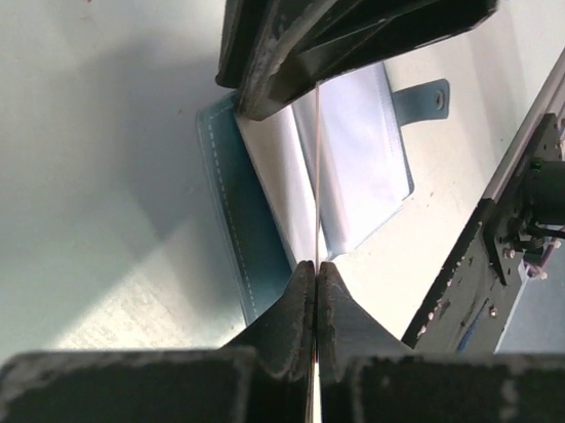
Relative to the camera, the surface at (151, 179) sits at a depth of 16.5 centimetres.
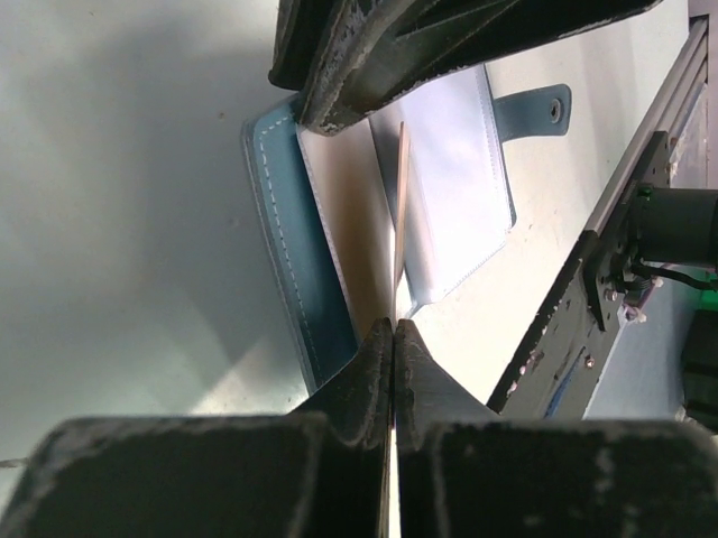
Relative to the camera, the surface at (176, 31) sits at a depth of 12.5 centimetres.
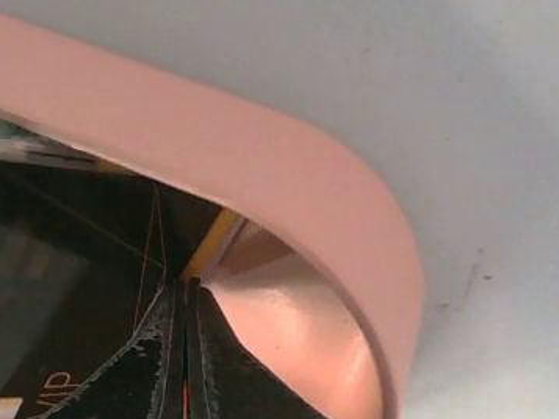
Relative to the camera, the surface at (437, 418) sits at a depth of 15.8 centimetres.
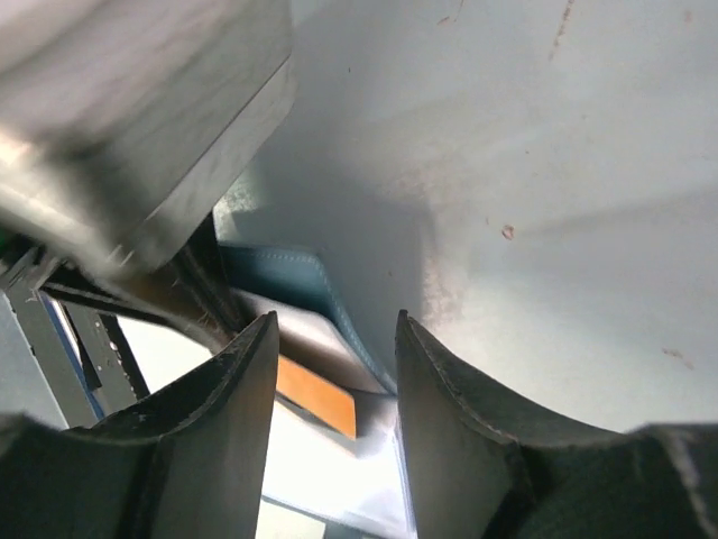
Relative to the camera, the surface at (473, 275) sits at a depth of 16.3 centimetres.
